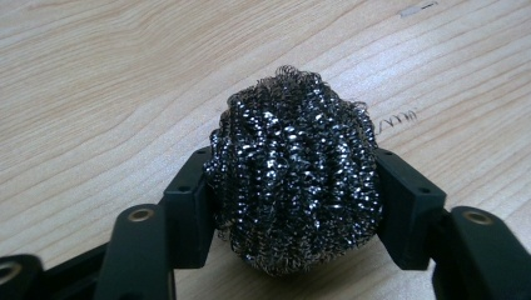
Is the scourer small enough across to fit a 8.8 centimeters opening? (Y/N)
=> Y.
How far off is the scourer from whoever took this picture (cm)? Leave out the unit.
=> 6.9
